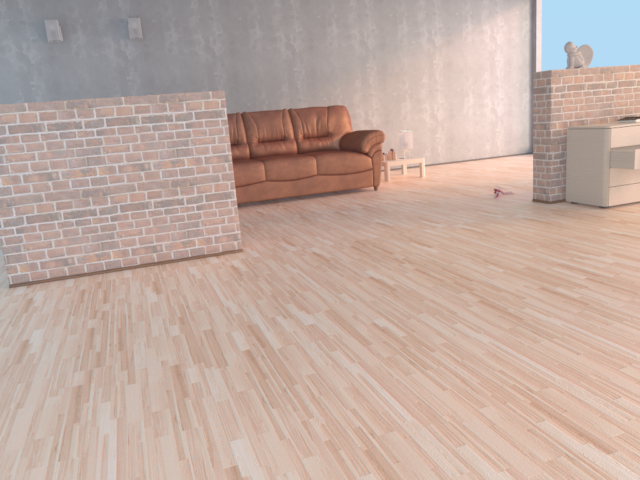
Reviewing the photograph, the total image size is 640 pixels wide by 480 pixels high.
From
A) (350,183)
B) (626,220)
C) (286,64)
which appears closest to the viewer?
(626,220)

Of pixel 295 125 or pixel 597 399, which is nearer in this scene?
pixel 597 399

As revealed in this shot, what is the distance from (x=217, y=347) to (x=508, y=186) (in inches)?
169

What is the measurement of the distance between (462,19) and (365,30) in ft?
5.06

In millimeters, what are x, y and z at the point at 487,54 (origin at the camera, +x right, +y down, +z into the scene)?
(2495, -2755, 8240)

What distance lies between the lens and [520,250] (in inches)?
126

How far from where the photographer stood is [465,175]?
676cm

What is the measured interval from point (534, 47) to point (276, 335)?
7.82 metres

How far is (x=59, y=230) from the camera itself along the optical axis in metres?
3.34

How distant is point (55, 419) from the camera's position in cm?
172

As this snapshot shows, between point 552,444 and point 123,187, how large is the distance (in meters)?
2.83

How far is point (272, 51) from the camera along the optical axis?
7.17 metres

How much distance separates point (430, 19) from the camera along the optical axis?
783 centimetres

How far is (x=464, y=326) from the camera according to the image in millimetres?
2183

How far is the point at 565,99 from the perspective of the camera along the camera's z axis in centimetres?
441

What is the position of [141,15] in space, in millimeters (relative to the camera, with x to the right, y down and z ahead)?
(-2120, -2669, 6584)

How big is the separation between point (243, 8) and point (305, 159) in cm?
252

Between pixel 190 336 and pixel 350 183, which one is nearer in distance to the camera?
pixel 190 336

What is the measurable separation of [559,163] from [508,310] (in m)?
2.64

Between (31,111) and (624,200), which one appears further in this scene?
(624,200)

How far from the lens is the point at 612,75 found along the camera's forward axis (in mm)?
4522

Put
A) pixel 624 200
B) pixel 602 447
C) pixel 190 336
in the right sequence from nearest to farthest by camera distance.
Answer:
pixel 602 447
pixel 190 336
pixel 624 200

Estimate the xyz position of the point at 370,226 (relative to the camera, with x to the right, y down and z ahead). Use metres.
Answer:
(0.38, -0.10, 4.23)
